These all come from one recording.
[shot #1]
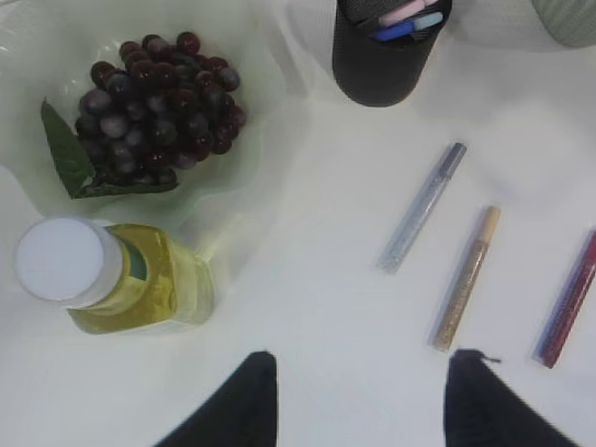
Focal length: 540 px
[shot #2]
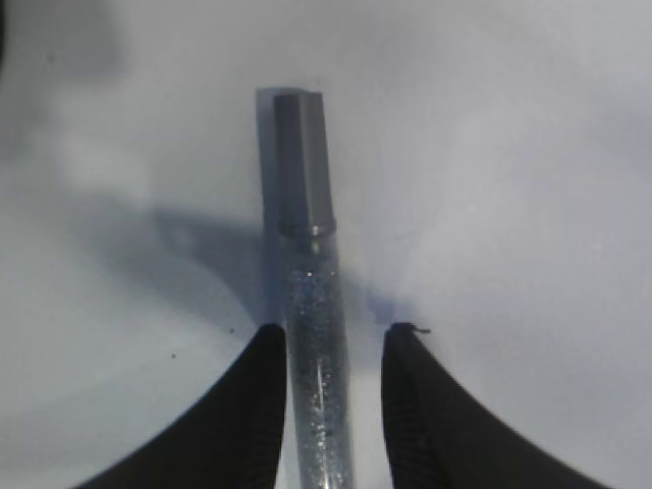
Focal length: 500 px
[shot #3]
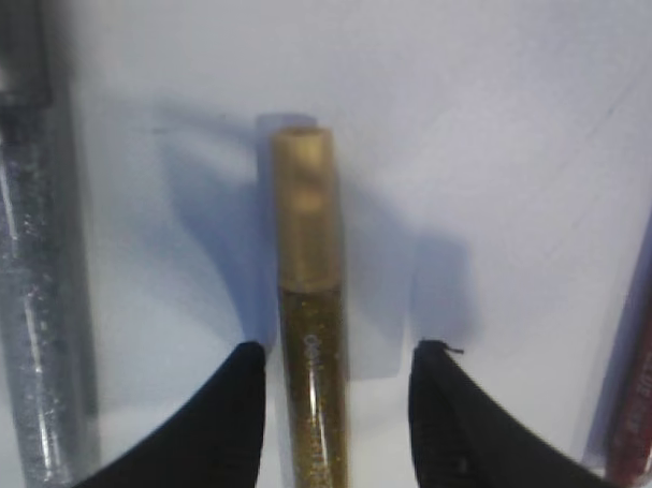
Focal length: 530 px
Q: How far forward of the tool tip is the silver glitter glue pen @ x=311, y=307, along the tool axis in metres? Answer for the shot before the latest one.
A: 0.006
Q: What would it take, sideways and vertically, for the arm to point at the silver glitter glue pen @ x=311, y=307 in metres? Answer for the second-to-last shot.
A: 0.006 left, 0.011 up
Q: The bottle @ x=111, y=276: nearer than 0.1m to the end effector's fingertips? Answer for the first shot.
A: No.
